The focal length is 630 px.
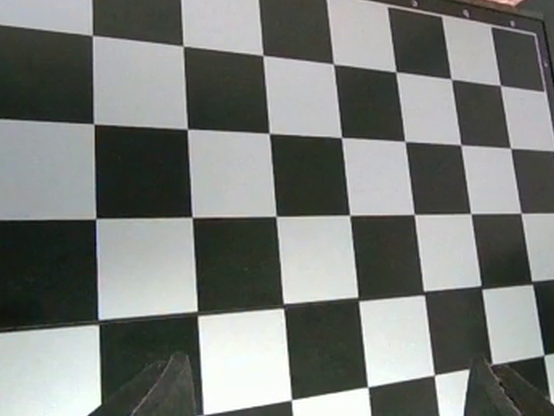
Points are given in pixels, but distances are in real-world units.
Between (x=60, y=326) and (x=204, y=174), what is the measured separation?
0.07m

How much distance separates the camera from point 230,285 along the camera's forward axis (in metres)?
0.22

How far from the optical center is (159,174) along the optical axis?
21.7cm

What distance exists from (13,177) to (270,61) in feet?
0.33

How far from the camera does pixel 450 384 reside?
25.0 cm

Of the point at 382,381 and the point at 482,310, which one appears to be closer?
the point at 382,381

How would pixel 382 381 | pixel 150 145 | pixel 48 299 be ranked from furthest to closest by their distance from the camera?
pixel 382 381
pixel 150 145
pixel 48 299

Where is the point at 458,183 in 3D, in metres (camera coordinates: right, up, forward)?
(0.080, 0.011, 0.272)

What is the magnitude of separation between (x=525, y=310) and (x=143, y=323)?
0.17m

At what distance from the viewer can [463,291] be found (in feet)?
0.86

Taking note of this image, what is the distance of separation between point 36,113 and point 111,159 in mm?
27

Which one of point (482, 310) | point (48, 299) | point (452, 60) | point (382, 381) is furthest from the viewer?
point (452, 60)

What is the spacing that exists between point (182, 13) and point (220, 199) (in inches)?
2.78

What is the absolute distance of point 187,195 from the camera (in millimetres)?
219

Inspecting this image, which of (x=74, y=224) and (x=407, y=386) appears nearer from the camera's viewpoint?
(x=74, y=224)

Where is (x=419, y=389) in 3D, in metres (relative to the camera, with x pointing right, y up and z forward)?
(0.056, -0.070, 0.243)

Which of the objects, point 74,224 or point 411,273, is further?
point 411,273

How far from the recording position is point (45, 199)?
0.658ft

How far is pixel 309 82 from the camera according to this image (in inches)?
9.81

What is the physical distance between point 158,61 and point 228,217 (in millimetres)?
60

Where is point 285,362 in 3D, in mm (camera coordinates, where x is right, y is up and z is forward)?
(3, -53, 223)

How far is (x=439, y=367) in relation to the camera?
9.81 inches

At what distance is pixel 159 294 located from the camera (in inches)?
8.23
